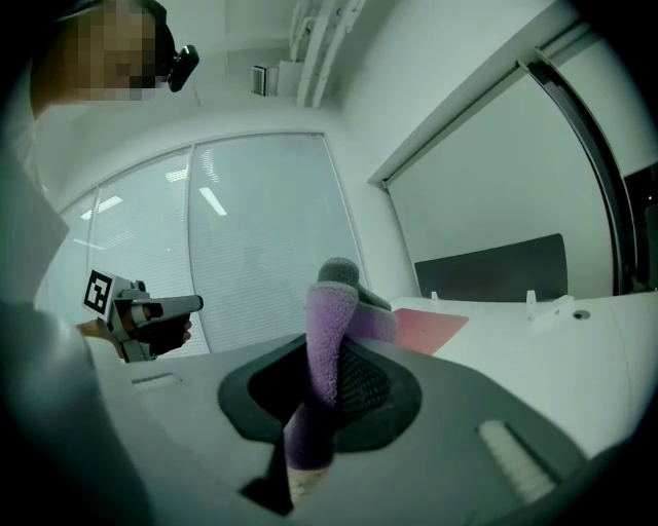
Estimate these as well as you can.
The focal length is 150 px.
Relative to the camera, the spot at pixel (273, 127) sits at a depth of 44.6 in.
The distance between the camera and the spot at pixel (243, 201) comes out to 39.9 in.
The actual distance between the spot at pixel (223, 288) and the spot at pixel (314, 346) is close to 42.4 in.
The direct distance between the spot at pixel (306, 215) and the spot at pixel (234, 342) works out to 40.6 in.
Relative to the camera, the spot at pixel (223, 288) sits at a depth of 36.0 in.
